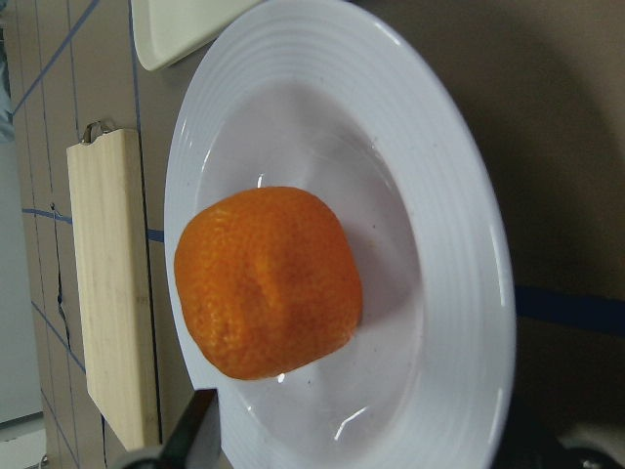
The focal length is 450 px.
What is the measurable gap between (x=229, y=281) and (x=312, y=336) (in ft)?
0.110

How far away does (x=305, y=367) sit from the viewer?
22.5 cm

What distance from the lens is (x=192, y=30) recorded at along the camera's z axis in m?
0.292

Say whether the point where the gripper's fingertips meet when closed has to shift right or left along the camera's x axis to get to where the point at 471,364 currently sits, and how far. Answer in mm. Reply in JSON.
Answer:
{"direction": "right", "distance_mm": 30}

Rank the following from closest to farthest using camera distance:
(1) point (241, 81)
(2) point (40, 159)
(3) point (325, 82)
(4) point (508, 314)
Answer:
(4) point (508, 314)
(3) point (325, 82)
(1) point (241, 81)
(2) point (40, 159)

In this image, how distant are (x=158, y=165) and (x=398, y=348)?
0.273m

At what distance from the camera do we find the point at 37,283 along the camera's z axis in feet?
3.297

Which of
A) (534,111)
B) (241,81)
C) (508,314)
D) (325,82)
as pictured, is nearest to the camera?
(508,314)

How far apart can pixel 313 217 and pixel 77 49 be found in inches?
20.55

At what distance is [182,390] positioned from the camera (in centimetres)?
37.9

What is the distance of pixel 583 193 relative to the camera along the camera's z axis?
123 millimetres

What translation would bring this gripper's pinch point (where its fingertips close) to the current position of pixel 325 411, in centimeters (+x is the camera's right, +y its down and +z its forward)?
(-0.7, 2.2, 4.6)

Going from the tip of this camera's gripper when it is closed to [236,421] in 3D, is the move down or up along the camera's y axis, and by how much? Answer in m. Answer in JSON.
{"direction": "down", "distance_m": 0.040}

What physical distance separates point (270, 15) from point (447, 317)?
5.12 inches

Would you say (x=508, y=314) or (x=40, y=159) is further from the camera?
(x=40, y=159)

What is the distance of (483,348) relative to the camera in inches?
4.58

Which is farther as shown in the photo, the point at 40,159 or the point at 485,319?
the point at 40,159

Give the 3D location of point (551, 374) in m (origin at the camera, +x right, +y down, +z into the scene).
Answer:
(0.070, 0.043, 0.135)

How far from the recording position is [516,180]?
5.39 inches

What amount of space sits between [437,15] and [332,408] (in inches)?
6.48

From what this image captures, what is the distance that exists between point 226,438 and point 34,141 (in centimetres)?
84.1

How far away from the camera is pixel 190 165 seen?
0.814ft

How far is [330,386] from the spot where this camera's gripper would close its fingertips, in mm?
51

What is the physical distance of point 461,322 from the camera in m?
0.122

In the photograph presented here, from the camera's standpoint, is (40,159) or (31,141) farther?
(31,141)

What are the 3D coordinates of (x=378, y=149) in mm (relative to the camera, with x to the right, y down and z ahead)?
(19, -26, 145)

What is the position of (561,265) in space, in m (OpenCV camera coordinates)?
(0.070, 0.010, 0.129)
